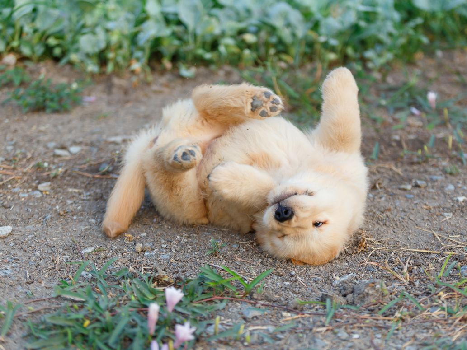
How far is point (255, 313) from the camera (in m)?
2.553
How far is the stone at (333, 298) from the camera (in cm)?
268.2
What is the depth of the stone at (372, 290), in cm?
268.4
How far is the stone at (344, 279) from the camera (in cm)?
294.3
